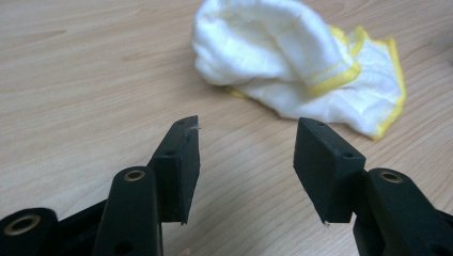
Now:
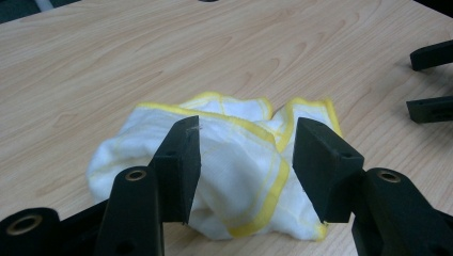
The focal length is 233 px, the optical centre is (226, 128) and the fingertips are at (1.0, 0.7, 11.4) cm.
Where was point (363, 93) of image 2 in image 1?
[423, 44]
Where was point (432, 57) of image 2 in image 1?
out of view
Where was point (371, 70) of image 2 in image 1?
[433, 28]
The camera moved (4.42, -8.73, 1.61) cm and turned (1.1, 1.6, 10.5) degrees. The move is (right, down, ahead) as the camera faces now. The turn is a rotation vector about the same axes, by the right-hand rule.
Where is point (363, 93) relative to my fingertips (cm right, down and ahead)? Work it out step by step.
In image 1: (423, 44)
Lens distortion: small
Corrected for the turn = (423, 44) rotated by (-1.1, -1.6, -10.5) degrees = (393, 18)
Parallax in y = 18 - 93 = -75 px
Pixels from centre = 18 - 128 = -110 px
Depth = (focal length × move down - pixels from centre × move ahead) / parallax = (233 × (-8.73) - (-110) × 1.61) / (-75) = (-2034.09 - (-177.1)) / (-75) = -1856.99 / (-75) = 24.8 cm
Right of the camera ≈ 14.8 cm
Down from the camera ≈ -3.8 cm
From the fingertips = (right, down, depth) - fingertips = (14.8, -3.8, 24.8) - (1.0, 0.7, 11.4) = (13.8, -4.5, 13.4) cm
Is that point where the fingertips would close? no
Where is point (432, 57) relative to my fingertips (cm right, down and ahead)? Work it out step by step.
In image 1: out of view, so can't triangulate
Estimated depth ≈ 24.9 cm
Right of the camera ≈ 22.2 cm
Down from the camera ≈ -7.7 cm
From the fingertips = (right, down, depth) - fingertips = (22.2, -7.7, 24.9) - (1.0, 0.7, 11.4) = (21.2, -8.4, 13.5) cm
Is that point where the fingertips would close? no
